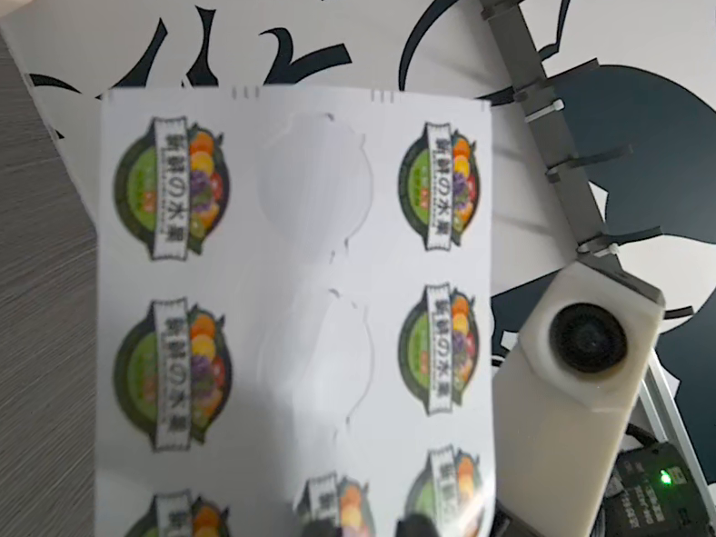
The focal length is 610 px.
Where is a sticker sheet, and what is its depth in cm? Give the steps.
Location: (291, 370)
Edges: (96, 428), (493, 436)
Size in the image = √((493 − 96)² + (436 − 428)²) = 397 px
True size ≈ 6.6 cm
Distance from the camera = focal length × true size ÷ size in the image = 610 × 6.6 ÷ 397 = 10.1 cm
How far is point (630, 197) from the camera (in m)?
0.588
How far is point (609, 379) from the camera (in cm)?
17.1
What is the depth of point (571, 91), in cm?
58.1
